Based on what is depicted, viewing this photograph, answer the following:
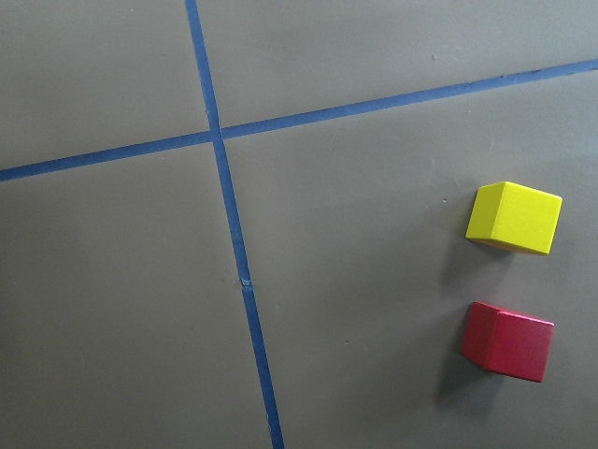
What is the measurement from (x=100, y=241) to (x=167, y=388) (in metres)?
0.139

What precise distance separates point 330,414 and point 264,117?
0.879 feet

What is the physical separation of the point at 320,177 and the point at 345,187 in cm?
2.3

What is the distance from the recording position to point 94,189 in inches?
14.77

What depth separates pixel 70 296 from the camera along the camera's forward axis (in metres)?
0.373

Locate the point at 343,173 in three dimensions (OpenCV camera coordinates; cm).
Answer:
(3.9, -4.8, 38.7)

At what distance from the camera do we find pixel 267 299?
0.381 m

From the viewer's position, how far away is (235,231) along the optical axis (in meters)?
0.381

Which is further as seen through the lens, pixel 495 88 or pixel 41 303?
pixel 495 88

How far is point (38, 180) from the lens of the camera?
0.373 m

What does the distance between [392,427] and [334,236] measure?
17.7 centimetres

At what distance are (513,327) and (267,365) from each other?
204 mm

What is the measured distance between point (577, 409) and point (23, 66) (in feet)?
1.898

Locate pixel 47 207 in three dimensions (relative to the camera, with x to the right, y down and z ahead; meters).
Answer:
(-0.217, -0.017, 0.373)

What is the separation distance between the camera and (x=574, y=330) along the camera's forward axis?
15.52 inches

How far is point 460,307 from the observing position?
38.9 centimetres

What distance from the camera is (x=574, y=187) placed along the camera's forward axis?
39.7cm

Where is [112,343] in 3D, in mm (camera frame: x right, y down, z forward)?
(-161, 100, 373)

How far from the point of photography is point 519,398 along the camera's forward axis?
391 mm
